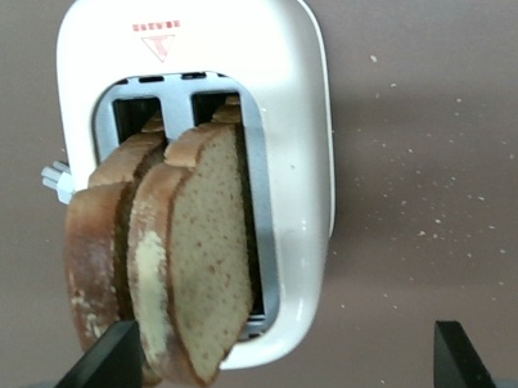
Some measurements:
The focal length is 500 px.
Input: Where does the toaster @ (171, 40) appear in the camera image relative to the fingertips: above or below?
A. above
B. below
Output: A
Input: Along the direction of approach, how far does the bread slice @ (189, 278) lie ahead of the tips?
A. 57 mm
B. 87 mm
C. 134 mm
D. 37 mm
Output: D
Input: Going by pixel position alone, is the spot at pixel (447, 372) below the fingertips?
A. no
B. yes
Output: B
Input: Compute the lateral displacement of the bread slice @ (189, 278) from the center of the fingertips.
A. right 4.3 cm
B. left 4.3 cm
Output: B
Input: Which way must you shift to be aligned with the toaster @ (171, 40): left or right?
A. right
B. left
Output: B
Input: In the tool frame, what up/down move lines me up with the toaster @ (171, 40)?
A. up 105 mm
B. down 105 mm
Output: A
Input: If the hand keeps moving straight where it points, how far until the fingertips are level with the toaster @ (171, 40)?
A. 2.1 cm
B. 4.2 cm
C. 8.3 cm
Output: C
